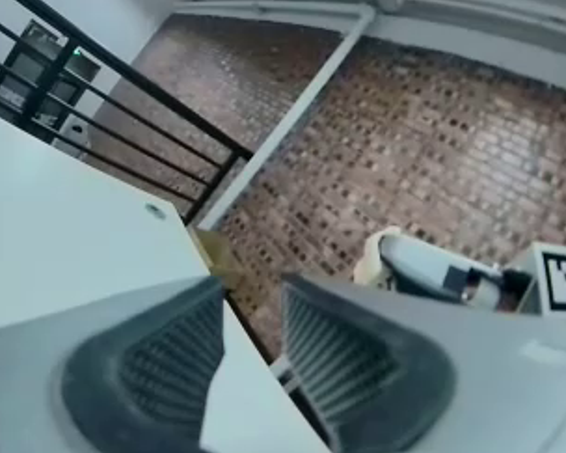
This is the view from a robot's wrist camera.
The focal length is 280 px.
Which is nearer to the camera, would you say: pixel (x=13, y=62) or pixel (x=233, y=125)?
=> Pixel (x=233, y=125)
Which is nearer to the camera, would you say: pixel (x=350, y=58) or pixel (x=434, y=237)?
=> Pixel (x=434, y=237)
Which is nearer to the camera, would you say: pixel (x=121, y=21) or pixel (x=203, y=163)?
=> Pixel (x=203, y=163)
I want to know how far pixel (x=419, y=64) is from the camera. I need it in m.
=> 1.54 meters
